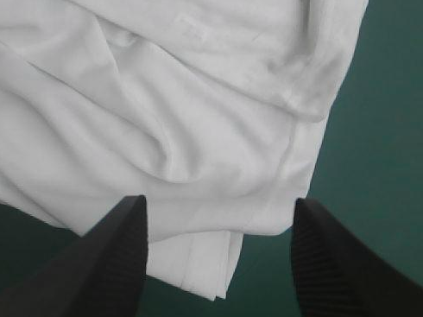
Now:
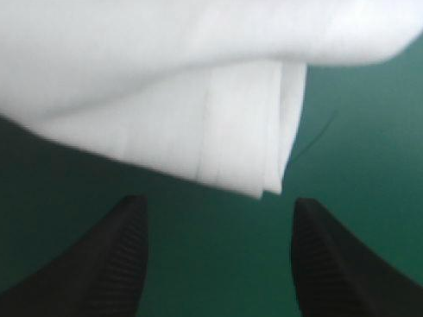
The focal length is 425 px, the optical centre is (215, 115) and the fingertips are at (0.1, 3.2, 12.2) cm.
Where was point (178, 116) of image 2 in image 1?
[176, 250]
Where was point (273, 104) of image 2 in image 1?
[225, 248]
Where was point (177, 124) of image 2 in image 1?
[175, 255]
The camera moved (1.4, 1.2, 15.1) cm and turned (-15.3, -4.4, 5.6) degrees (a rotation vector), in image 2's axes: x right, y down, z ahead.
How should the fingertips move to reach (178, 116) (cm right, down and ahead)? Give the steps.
In image 1: (176, 250)
Lens distortion: small
Corrected for the turn = (176, 250) rotated by (15.3, 4.4, -5.6) degrees = (217, 134)
Parallax in x = 217 - 178 = 39 px
Pixels from centre = 217 - 215 = 2 px
Depth = (focal length * move right - pixels from centre * move ahead) / parallax = (425 * 1.4 - 2 * 15.1) / 39 = (595 - 30.2) / 39 = 564.8 / 39 = 14.5 cm
Right of the camera = (x - centre x) * depth / focal length = (178 - 215) * 14.5 / 425 = -1.3 cm
Down from the camera = (y - centre y) * depth / focal length = (116 - 115) * 14.5 / 425 = 0.0 cm
From the fingertips = (right, down, depth) - fingertips = (-1.3, 0.0, 14.5) - (0.1, 3.2, 12.2) = (-1.4, -3.2, 2.3) cm
Between the fingers? no
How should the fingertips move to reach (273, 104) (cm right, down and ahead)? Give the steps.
In image 1: (225, 248)
Lens distortion: small, but the point shifts too little to triangulate reliably
Depth ~ 14.7 cm
Right of the camera = (x - centre x) * depth / focal length = (273 - 215) * 14.7 / 425 = 2.0 cm
Down from the camera = (y - centre y) * depth / focal length = (104 - 115) * 14.7 / 425 = -0.4 cm
From the fingertips = (right, down, depth) - fingertips = (2.0, -0.4, 14.7) - (0.1, 3.2, 12.2) = (1.9, -3.6, 2.5) cm
Between the fingers? no
